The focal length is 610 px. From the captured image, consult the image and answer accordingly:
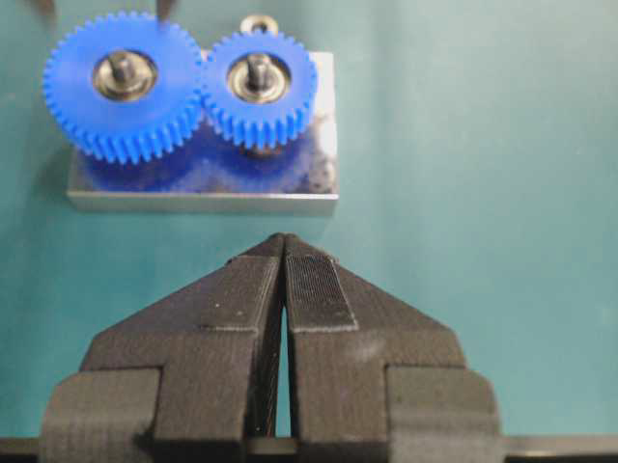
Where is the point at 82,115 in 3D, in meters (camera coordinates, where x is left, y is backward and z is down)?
(0.107, -0.304, -0.056)

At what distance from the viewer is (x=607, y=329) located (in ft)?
1.105

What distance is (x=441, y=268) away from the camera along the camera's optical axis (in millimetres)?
347

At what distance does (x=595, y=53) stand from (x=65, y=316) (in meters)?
0.377

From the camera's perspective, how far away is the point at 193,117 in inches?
12.51

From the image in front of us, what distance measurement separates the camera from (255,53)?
0.318 meters

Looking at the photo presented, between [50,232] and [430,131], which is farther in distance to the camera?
[430,131]

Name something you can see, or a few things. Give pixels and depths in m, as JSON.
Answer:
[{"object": "plate", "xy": [193, 201], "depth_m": 0.342}]

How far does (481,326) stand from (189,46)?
217 millimetres

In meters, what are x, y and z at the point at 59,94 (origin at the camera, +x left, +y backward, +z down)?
(0.120, -0.308, -0.067)

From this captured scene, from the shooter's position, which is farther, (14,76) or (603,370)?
(14,76)

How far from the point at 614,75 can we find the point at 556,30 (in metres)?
0.050

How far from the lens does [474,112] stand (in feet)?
1.282

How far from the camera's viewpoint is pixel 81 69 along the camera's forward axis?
0.314 m

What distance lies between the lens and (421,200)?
36.4 cm

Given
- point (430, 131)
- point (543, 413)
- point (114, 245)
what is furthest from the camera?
point (430, 131)

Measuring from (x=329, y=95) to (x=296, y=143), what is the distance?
39mm

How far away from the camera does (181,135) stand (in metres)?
0.320
